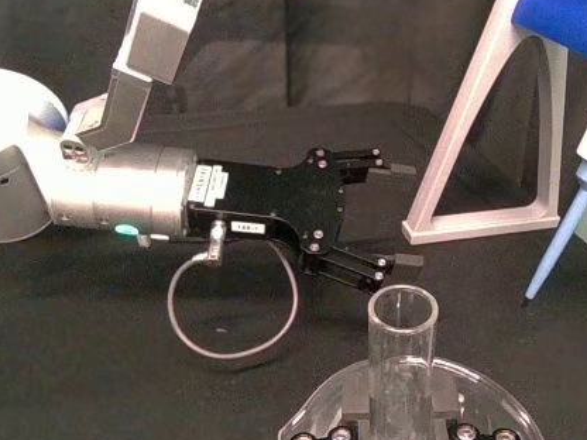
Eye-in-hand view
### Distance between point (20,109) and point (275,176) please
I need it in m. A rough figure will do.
It's about 0.15 meters.

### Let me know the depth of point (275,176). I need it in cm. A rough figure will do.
Close to 36 centimeters.

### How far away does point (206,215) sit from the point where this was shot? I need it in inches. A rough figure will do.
Estimated at 14 inches.

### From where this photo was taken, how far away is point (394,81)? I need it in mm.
Looks like 821 millimeters.

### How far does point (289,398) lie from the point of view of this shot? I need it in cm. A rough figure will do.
I'd estimate 36 centimeters.

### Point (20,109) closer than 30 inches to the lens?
Yes.

